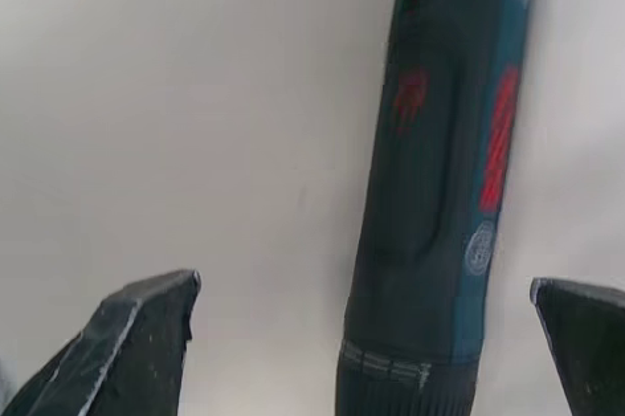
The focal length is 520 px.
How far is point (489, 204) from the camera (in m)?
0.135
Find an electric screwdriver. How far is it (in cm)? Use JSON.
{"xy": [416, 305], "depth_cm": 13.4}
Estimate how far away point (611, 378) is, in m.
0.078
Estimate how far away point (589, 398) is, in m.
0.083
